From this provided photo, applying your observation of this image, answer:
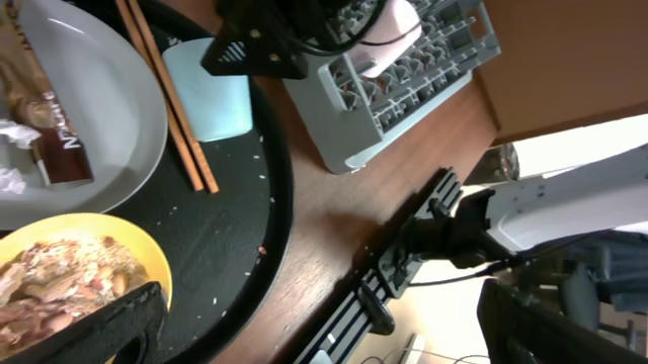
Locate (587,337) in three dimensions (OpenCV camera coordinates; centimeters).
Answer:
(5.0, 2.9, 6.1)

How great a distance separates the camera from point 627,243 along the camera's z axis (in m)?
2.007

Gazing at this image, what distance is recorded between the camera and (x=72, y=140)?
0.820 ft

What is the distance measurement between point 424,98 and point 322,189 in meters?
0.293

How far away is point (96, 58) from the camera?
290 millimetres

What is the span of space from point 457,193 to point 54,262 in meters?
0.606

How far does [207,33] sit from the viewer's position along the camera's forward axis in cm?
35.3

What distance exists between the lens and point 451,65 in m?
0.658

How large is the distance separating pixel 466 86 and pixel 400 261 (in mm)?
523

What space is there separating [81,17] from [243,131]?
0.163 metres

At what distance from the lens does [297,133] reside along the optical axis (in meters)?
0.436

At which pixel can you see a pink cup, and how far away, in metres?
[390,24], 0.399 metres

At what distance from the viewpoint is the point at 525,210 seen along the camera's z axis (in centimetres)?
35.3

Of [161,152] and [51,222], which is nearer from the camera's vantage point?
[51,222]

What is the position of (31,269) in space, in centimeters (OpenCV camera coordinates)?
(-21.0, 6.2, 23.3)

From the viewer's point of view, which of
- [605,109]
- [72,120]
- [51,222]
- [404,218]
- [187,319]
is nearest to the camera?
[51,222]

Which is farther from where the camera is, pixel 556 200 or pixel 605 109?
pixel 605 109

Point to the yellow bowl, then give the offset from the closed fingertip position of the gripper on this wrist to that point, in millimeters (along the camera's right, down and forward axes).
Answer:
(61, 293), offset (-188, 46, 138)

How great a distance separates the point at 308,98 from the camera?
421 mm
